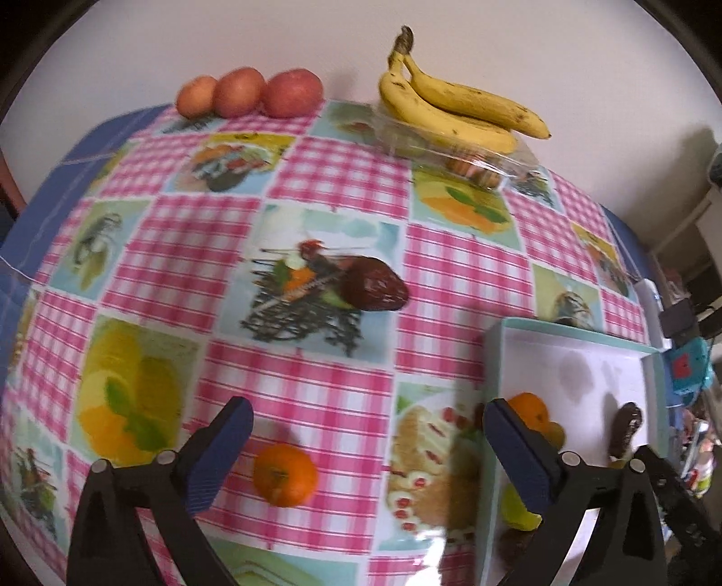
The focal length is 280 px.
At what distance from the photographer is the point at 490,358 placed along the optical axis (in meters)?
0.17

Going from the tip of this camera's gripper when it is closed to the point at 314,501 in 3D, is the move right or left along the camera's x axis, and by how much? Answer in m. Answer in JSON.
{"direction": "left", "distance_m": 0.029}

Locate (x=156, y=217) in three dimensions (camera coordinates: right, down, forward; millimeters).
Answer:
(-190, -91, 187)

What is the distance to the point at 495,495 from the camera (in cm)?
12.1

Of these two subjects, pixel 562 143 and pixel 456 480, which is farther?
pixel 562 143

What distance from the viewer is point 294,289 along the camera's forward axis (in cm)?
18.3

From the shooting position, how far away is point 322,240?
20.0cm

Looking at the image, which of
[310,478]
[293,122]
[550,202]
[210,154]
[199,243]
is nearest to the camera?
[310,478]

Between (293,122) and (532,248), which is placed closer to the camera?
(532,248)

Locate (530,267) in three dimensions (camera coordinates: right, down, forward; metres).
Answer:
(0.154, -0.046, 0.222)

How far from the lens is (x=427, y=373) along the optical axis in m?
0.17

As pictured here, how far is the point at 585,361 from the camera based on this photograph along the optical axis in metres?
0.20

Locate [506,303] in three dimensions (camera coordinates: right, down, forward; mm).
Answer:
(114, -12, 206)

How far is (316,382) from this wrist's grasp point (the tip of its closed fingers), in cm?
4.3

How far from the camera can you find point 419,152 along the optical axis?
0.24 metres

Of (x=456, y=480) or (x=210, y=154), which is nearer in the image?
(x=456, y=480)

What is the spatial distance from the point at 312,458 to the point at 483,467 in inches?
4.18

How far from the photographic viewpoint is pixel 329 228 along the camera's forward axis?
0.671 feet

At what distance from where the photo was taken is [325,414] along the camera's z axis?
0.15 m

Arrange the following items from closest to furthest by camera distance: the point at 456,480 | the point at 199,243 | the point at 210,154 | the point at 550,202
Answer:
the point at 456,480 < the point at 199,243 < the point at 210,154 < the point at 550,202

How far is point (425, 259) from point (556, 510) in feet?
0.62

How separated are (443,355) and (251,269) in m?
0.15

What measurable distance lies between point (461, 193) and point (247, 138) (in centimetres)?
24.4

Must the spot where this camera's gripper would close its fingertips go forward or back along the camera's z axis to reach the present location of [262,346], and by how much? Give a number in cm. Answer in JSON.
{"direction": "forward", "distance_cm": 3.4}

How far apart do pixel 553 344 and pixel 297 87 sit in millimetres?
381

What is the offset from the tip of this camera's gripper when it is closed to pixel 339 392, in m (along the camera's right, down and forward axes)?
(-0.015, 0.011, 0.031)

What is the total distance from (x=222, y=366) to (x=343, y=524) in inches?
4.77
